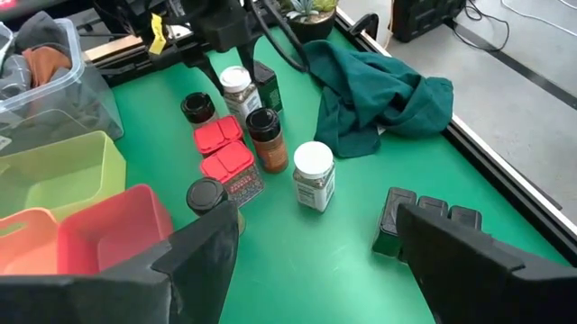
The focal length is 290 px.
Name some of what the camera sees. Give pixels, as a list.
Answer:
- grey boxes [392, 210]

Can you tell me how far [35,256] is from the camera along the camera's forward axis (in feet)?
1.39

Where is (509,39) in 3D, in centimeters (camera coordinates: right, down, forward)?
(142.2, -82.0, 189.0)

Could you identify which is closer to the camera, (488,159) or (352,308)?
(352,308)

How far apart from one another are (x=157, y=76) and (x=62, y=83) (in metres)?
0.23

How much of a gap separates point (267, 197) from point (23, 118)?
1.245ft

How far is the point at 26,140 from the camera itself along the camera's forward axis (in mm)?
453

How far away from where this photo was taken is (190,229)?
0.08m

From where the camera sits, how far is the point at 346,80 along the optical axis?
45.8cm

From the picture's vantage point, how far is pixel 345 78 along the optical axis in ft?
1.51

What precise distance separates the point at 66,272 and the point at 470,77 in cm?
203.8

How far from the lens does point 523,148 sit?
4.703 ft

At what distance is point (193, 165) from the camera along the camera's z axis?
1.607ft

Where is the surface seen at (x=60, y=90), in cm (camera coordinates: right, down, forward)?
(-34.2, -10.9, 42.6)

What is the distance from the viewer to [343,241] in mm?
393

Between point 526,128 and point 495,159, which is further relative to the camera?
point 526,128

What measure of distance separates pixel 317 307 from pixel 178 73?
536 mm

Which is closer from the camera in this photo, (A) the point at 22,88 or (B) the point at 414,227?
(B) the point at 414,227
